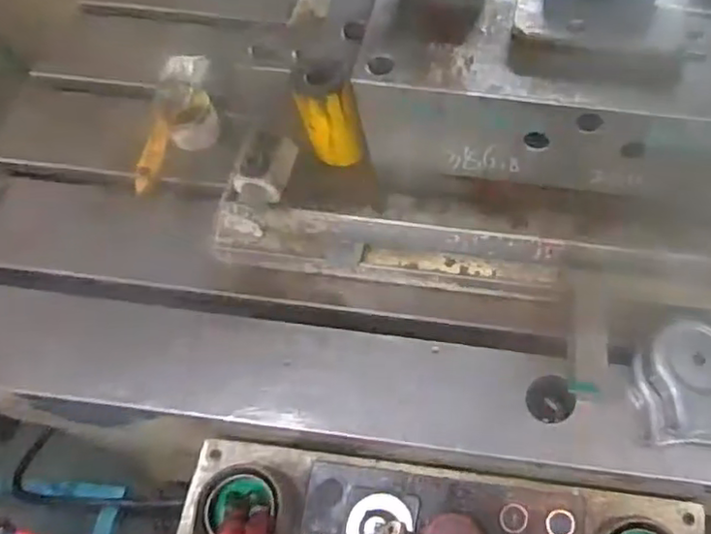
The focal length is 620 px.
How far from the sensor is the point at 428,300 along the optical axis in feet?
2.381

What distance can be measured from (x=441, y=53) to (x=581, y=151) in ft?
0.464

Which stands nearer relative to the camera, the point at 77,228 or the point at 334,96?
the point at 334,96

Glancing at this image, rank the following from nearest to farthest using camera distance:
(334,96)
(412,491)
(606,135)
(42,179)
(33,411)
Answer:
(606,135), (334,96), (412,491), (33,411), (42,179)

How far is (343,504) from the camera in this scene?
2.227ft

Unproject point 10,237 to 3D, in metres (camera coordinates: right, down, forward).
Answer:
(-0.426, -0.034, 0.924)

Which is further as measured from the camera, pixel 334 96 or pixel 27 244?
pixel 27 244

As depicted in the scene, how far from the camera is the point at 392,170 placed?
605mm

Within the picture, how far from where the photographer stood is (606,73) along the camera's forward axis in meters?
0.477

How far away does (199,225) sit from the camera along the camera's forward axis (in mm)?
826

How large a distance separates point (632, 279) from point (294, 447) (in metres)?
0.410

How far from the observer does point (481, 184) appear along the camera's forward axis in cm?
58.8

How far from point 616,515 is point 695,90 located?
44.5 cm

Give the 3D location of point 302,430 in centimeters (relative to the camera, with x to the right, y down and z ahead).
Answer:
(-5.1, 17.4, 68.2)

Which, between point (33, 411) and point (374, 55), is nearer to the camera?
point (374, 55)

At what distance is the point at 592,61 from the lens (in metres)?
0.483

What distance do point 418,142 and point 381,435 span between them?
1.044ft

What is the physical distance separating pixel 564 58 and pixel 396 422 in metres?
0.409

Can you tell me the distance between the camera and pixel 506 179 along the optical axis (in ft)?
1.888

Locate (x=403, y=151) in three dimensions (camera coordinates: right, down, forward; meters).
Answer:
(0.047, -0.104, 0.577)

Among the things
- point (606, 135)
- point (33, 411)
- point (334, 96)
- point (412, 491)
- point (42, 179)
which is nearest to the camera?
point (606, 135)

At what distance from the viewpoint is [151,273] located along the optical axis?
822mm

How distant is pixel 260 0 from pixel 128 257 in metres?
0.660
